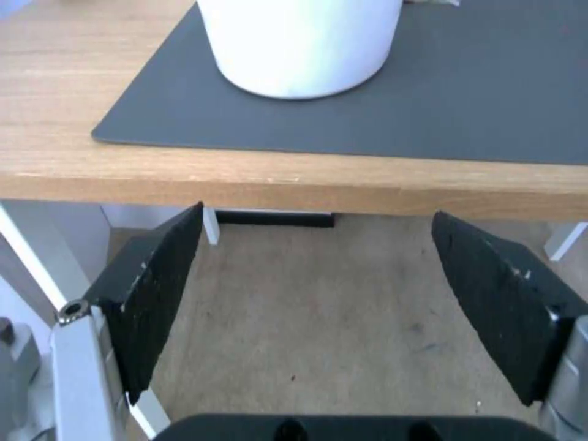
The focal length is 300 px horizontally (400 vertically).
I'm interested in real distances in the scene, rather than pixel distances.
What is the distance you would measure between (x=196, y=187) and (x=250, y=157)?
0.159ft

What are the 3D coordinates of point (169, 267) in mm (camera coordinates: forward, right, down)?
(99, -40, 11)

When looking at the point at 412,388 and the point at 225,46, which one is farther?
the point at 412,388

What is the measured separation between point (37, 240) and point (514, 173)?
548 mm

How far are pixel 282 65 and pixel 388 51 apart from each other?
12.1cm

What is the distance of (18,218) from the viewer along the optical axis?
373 mm

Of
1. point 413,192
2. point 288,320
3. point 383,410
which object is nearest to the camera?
point 413,192

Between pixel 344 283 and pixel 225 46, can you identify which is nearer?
pixel 225 46

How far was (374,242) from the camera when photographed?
3.859 feet

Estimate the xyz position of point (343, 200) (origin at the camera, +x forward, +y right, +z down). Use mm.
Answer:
(242, 42, -14)

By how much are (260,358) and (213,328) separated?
181 millimetres

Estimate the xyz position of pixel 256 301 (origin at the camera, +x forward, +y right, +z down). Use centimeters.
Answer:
(105.9, -12.2, 20.4)

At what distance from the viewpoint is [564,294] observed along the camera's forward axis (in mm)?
79

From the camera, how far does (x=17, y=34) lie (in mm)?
427

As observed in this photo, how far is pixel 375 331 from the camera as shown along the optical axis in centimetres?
97.5

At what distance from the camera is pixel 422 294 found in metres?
1.042

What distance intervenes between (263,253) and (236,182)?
0.946 m

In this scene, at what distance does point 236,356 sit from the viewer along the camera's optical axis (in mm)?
949

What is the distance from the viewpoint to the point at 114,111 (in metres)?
0.299

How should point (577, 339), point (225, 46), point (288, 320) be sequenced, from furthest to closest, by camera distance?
point (288, 320) > point (225, 46) > point (577, 339)

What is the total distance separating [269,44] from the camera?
0.831 ft

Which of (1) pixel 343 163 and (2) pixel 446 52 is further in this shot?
(2) pixel 446 52

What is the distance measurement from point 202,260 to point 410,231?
0.827 m
